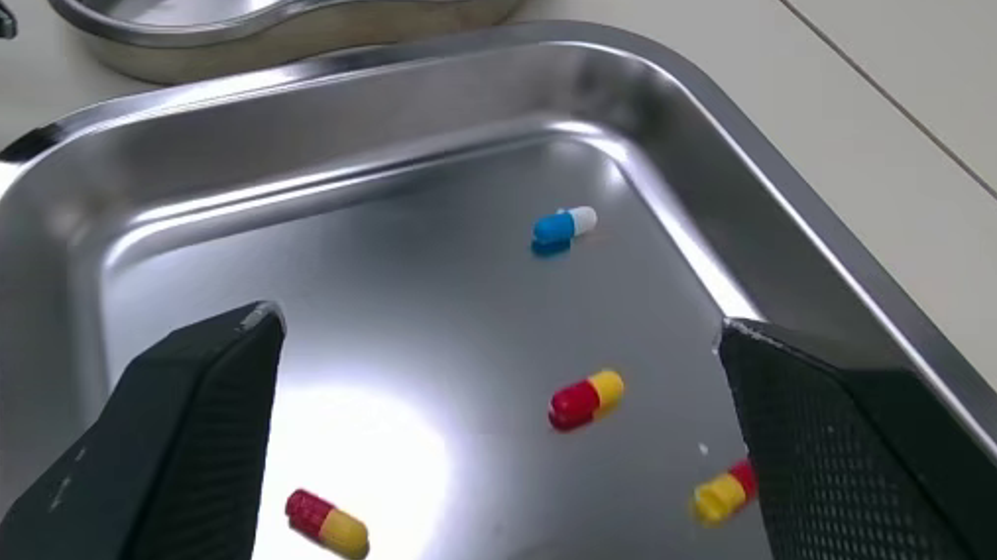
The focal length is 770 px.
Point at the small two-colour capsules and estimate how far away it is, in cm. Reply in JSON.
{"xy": [588, 395], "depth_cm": 18.7}
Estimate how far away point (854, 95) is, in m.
0.27
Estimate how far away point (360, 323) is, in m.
0.20
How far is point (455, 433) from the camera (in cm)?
18.5
